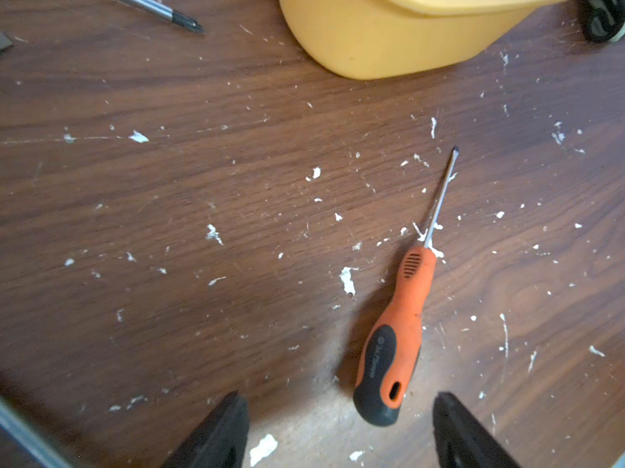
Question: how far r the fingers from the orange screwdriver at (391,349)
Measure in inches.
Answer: I estimate 1.7 in.

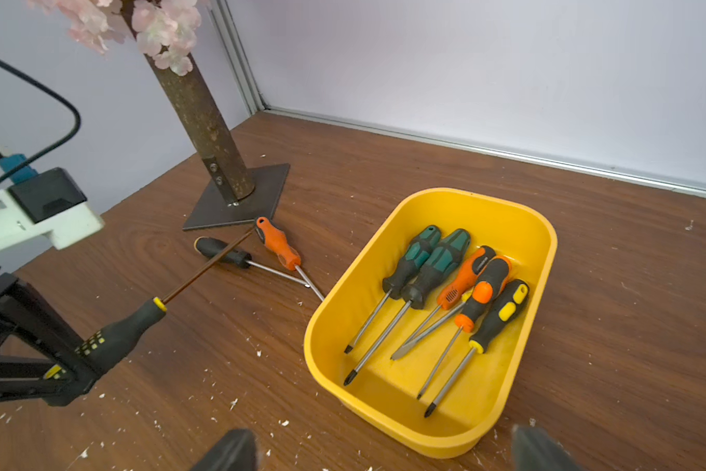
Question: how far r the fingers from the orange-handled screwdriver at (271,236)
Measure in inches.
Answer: I estimate 15.8 in.

